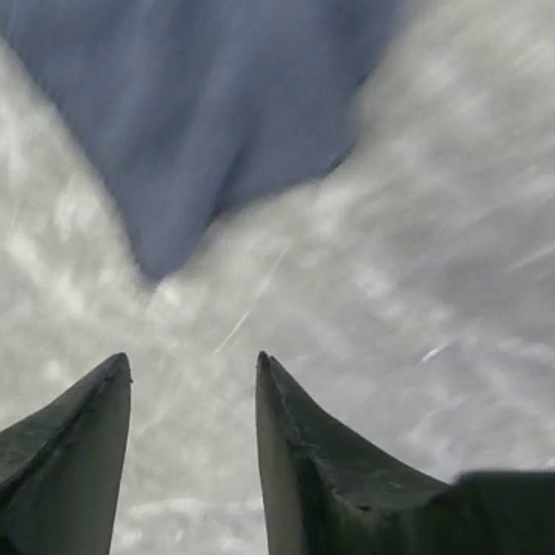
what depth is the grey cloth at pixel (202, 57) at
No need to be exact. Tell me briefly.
About 9 in from the camera.
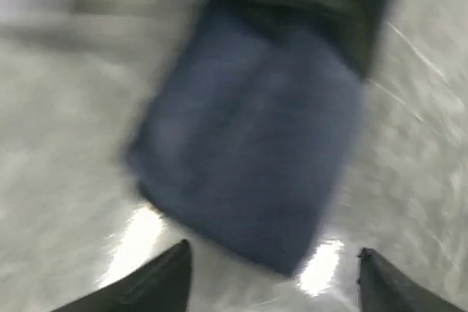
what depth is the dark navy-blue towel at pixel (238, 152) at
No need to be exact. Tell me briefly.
About 8 in from the camera.
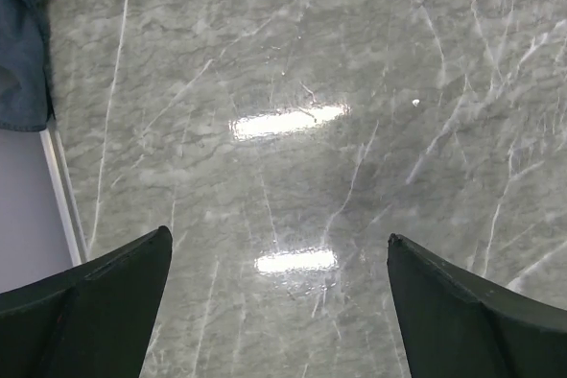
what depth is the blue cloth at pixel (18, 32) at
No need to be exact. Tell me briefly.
About 13 in from the camera.
